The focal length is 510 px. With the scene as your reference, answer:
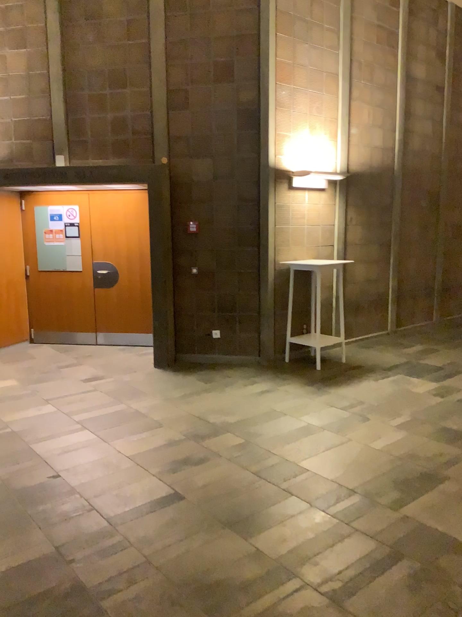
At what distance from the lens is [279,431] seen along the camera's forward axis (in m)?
3.90

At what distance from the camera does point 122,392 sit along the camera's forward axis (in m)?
4.84

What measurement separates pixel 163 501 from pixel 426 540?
1.40 m

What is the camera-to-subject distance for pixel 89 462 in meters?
3.38

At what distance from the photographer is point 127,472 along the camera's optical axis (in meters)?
3.25

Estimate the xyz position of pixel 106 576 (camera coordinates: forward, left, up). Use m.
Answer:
(2.28, 0.55, -1.22)

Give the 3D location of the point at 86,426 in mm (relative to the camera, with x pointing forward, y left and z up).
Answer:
(4004, 1122, -975)

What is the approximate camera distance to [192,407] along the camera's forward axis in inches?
175

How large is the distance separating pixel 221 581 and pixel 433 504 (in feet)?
4.35

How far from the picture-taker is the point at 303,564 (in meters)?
2.35

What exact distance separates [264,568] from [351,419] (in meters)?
2.01

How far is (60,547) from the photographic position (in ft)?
8.18

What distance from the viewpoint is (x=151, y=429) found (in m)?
3.95

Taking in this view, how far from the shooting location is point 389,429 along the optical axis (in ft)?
12.8

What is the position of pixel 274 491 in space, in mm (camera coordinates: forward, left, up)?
(3008, -260, -1114)
